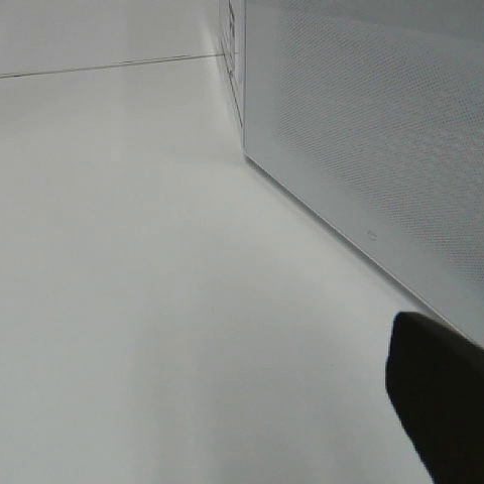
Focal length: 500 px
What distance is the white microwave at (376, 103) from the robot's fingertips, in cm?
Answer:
I'd put it at 27.7 cm.
